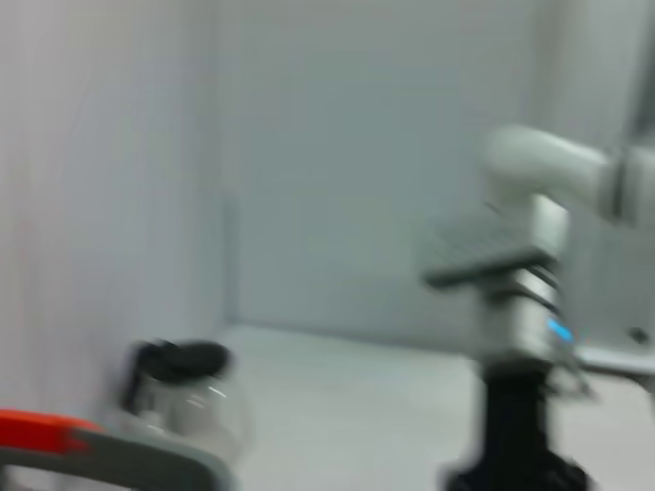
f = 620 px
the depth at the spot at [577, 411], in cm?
About 74.2 centimeters.
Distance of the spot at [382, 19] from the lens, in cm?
The spot at [382, 19] sits about 76.7 centimeters away.
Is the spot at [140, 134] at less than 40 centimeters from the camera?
No.
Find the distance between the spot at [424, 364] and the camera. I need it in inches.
I'd estimate 33.1 inches.
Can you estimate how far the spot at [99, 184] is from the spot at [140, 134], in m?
Somewhere around 0.087 meters.
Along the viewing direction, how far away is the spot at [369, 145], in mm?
Looks like 820 millimeters.
